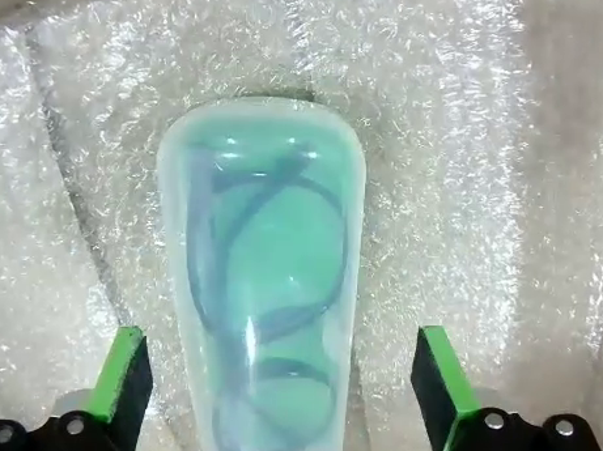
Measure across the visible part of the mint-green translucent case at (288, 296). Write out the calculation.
Actual span: about 6.4 cm
Edge pixels: (175, 296), (355, 296)
Span in the image = 355 - 175 = 180 px
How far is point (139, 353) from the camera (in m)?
0.123
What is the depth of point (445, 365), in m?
0.115
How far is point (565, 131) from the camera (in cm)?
15.2
